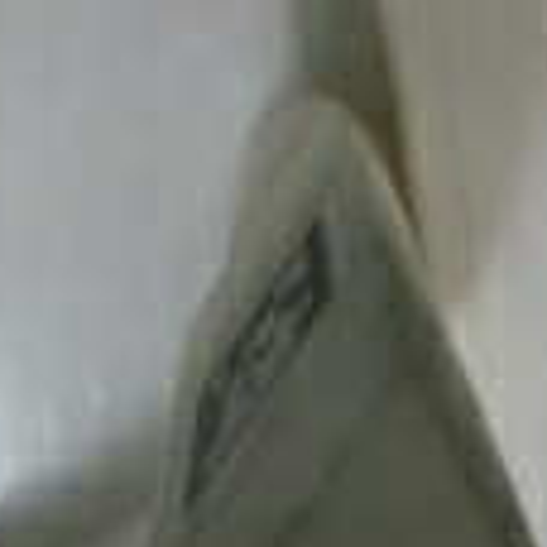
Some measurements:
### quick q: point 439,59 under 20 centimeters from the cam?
Yes.

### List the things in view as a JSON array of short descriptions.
["grey-green tapered object with a rounded tip", "dark rectangular patch with pale markings", "beige object", "whitish smooth surface"]

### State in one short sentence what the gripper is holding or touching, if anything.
It isn't clear from this photo that the gripper is holding or touching anything.

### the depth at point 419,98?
11.7 centimeters.

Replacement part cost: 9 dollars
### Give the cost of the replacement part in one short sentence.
The replacement part costs 9 dollars.

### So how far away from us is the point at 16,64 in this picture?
14.1 centimeters.

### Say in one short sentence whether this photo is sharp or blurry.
The photo is blurry.

